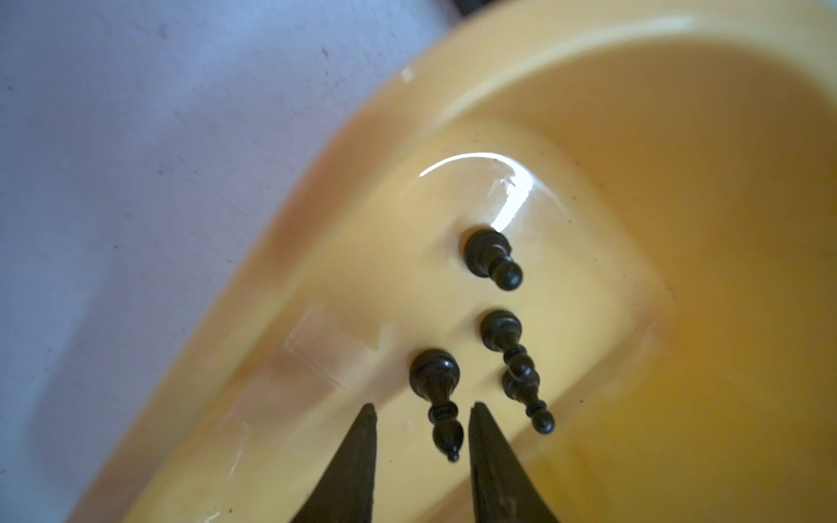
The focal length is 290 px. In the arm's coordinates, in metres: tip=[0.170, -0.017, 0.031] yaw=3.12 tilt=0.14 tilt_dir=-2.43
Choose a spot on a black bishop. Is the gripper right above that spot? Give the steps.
Black bishop: at (437, 393)
Going straight down, the gripper lands at: (413, 385)
Error right in the picture ≈ 0.008 m
Error up in the picture ≈ 0.002 m
Picture right, in the arm's axes = (cos(yaw), sin(yaw)) = (cos(3.12), sin(3.12)) = (-1.000, 0.022)
Picture up, in the arm's axes = (-sin(yaw), cos(yaw)) = (-0.022, -1.000)
Move = error right * picture right + error up * picture up = 0.008 * (-1.000, 0.022) + 0.002 * (-0.022, -1.000) = (-0.008, -0.002) m
New position = tip + move = (0.170, -0.017) + (-0.008, -0.002) = (0.162, -0.019) m
Distance to move = sqrt((-0.008)^2 + (-0.002)^2) = 0.008 m
Lined up (within 0.02 m)? 0.008 < 0.02, so yes
